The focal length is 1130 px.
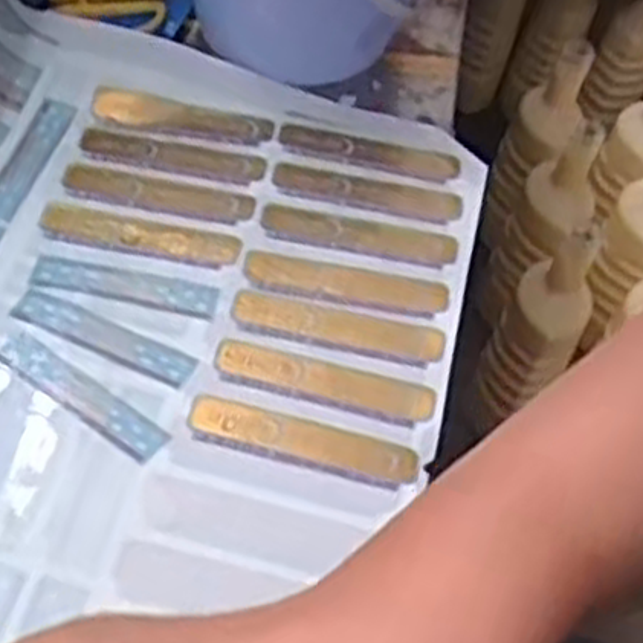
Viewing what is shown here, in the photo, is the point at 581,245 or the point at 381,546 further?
the point at 581,245

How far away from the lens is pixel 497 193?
4.209 ft

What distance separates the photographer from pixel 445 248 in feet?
1.755

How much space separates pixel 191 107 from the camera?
0.578 m

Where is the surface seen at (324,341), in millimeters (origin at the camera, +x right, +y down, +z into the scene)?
(1, 9, 493)

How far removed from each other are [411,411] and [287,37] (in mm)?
225

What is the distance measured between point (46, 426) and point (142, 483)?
0.153ft

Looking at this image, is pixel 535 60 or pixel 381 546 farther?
pixel 535 60

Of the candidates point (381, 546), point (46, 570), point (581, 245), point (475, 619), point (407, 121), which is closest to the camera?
point (475, 619)

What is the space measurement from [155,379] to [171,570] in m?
0.087

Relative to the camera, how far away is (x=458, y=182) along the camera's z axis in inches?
22.22

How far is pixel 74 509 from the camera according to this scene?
0.424 meters

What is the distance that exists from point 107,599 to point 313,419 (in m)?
0.113

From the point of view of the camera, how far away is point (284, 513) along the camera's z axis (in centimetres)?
43.3

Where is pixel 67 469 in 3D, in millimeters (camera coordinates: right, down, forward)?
(-98, 57, 434)

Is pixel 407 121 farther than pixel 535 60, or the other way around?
pixel 535 60

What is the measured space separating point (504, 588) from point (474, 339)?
93.9 cm

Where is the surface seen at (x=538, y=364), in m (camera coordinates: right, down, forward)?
(0.193, 0.038, 1.027)

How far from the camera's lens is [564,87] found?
117.2 centimetres

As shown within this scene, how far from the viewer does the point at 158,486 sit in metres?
0.433

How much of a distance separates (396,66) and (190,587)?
33.3 centimetres

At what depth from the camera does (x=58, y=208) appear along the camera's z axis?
0.521 m

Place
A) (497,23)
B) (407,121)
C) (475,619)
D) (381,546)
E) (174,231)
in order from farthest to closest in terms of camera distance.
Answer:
(497,23) → (407,121) → (174,231) → (381,546) → (475,619)
